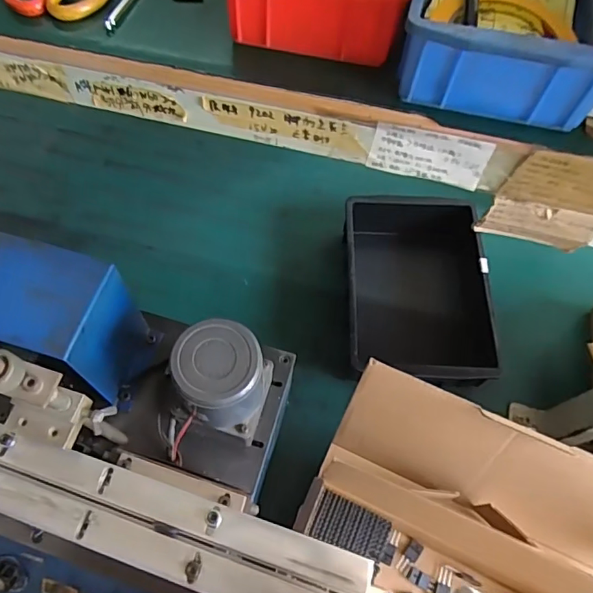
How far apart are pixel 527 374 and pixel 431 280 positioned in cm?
20.3

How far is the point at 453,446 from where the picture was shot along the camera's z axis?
1.798 feet

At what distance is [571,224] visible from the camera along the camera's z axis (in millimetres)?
397

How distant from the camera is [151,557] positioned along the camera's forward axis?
321 millimetres

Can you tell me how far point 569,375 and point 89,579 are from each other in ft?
2.384

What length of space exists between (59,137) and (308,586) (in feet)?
3.086

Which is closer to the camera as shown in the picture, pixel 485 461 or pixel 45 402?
pixel 45 402

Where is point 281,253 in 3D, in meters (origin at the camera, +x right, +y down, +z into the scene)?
(-0.028, -0.073, 0.825)

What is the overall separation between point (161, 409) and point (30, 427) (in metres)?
0.153

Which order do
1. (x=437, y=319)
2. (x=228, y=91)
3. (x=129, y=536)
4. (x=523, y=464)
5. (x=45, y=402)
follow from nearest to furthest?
1. (x=45, y=402)
2. (x=129, y=536)
3. (x=228, y=91)
4. (x=523, y=464)
5. (x=437, y=319)

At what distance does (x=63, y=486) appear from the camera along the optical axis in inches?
13.30

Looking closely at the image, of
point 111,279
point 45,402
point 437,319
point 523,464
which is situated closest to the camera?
point 45,402

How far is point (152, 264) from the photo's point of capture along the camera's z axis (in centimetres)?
79.0

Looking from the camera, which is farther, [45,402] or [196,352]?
[196,352]

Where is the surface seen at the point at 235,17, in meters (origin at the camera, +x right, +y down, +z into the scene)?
(-0.046, -0.205, 0.357)

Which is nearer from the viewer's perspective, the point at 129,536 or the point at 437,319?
the point at 129,536

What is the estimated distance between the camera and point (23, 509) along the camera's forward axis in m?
0.329

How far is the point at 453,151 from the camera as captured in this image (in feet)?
1.195

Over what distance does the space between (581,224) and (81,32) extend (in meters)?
0.425

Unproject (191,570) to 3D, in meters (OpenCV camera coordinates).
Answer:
(-0.072, 0.187, 0.317)

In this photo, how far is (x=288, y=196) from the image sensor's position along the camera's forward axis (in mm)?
891

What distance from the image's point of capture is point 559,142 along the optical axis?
0.339m

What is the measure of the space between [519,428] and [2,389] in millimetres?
454
